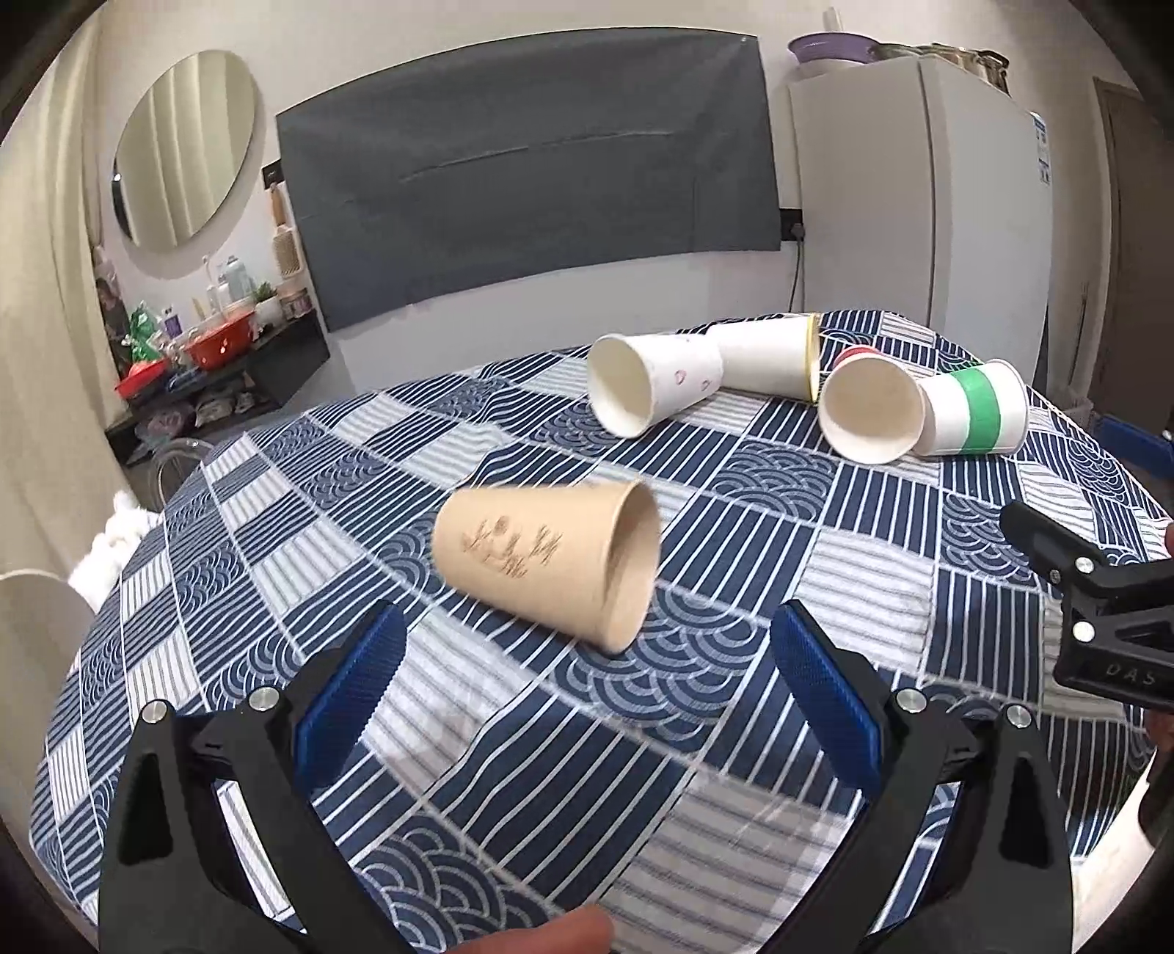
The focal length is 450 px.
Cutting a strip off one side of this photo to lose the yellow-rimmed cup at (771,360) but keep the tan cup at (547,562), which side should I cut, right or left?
right
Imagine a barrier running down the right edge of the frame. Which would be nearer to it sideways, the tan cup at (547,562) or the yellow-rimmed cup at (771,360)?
the yellow-rimmed cup
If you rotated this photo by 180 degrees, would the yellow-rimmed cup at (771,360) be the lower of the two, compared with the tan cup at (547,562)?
yes
